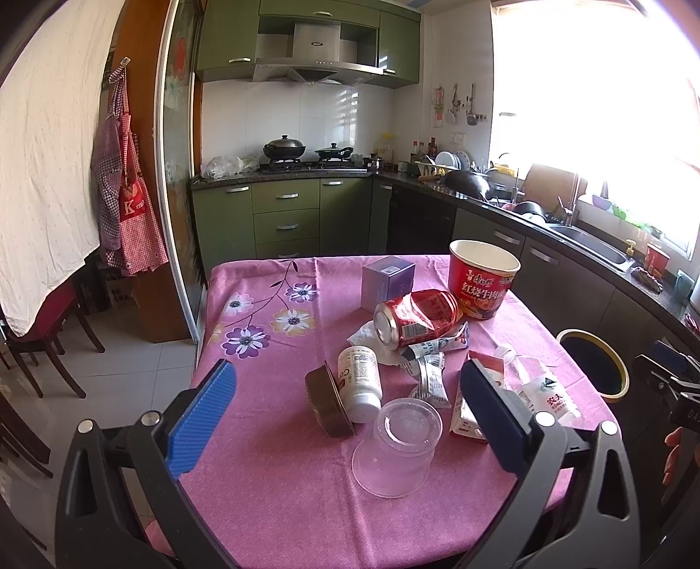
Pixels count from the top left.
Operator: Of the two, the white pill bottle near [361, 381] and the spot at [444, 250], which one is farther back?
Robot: The spot at [444, 250]
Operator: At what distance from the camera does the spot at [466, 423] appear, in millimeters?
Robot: About 231 mm
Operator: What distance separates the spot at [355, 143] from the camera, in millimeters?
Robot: About 2170 mm
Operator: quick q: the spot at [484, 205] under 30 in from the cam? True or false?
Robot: False
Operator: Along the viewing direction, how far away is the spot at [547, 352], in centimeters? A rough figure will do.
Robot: About 36 cm
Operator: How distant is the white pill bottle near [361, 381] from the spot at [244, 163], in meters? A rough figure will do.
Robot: About 2.05 m
